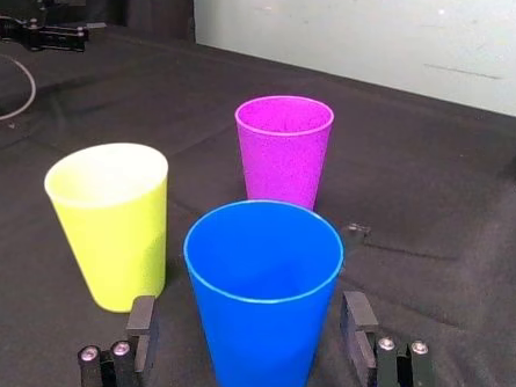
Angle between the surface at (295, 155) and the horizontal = 82°
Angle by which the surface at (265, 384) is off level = 81°
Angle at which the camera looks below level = 34°
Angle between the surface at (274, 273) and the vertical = 3°
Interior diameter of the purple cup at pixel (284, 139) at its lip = 0.062 m
